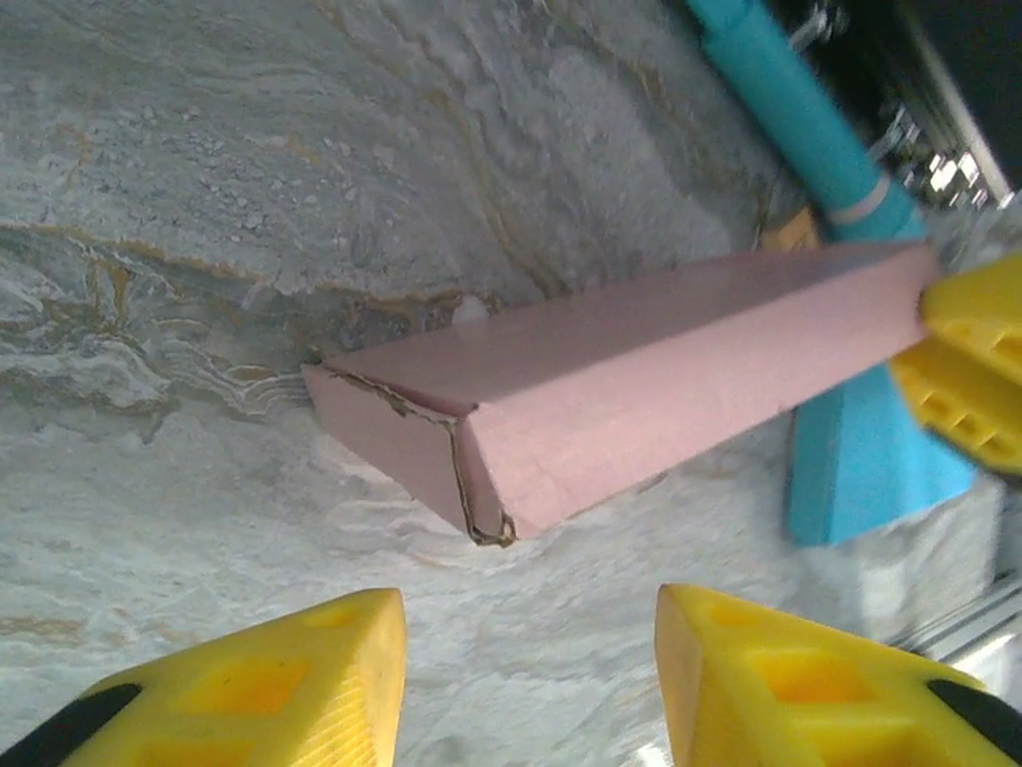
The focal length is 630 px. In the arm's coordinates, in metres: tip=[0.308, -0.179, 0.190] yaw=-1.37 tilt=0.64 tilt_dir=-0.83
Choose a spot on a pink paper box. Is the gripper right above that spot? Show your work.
Pink paper box: pixel (513, 419)
Spot straight below the gripper: (282, 423)
Offset right in the image ~ 0.022 m
Offset up in the image ~ 0.022 m
Image right, in the arm's axes = (cos(yaw), sin(yaw)) = (cos(-1.37), sin(-1.37)) = (0.199, -0.980)
Image up, in the arm's axes = (-sin(yaw), cos(yaw)) = (0.980, 0.199)
Move = offset right * image right + offset up * image up = 0.022 * (0.199, -0.980) + 0.022 * (0.980, 0.199) = (0.026, -0.017) m
Goal = tip + move = (0.308, -0.179) + (0.026, -0.017) = (0.334, -0.196) m
Distance to move = sqrt(0.026**2 + (-0.017)**2) = 0.031 m
Lined up (within 0.02 m)? 0.031 >= 0.02, so no
